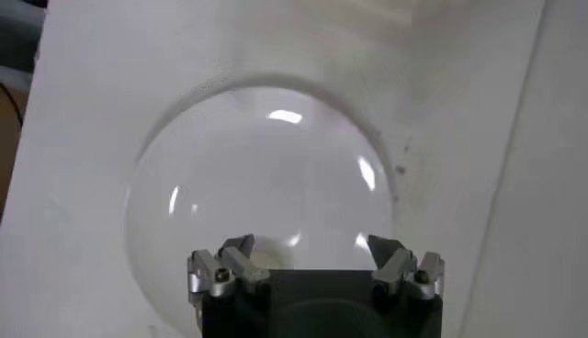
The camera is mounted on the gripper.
**Question:** Compared with the surface at (141, 41), is the surface at (468, 300) closer to the camera?
a) No
b) Yes
**Answer:** a) No

**Question:** Camera-to-surface at (143, 241) range?
a) 1.53 metres
b) 0.73 metres
c) 0.35 metres
**Answer:** c) 0.35 metres

**Question:** Any idea how far the surface at (141, 41) is from the surface at (211, 127)?
a) 0.12 metres
b) 0.03 metres
c) 0.06 metres
**Answer:** a) 0.12 metres

**Question:** Looking at this photo, is the surface at (526, 268) or the surface at (211, 127) farther from where the picture was taken?
a) the surface at (526, 268)
b) the surface at (211, 127)
**Answer:** a) the surface at (526, 268)

**Question:** Determine the distance from the surface at (143, 241) to the surface at (559, 195).
a) 0.30 metres
b) 0.58 metres
**Answer:** b) 0.58 metres

**Question:** Estimate the distance from the camera to the surface at (467, 309).
a) 0.27 metres
b) 0.44 metres
**Answer:** b) 0.44 metres

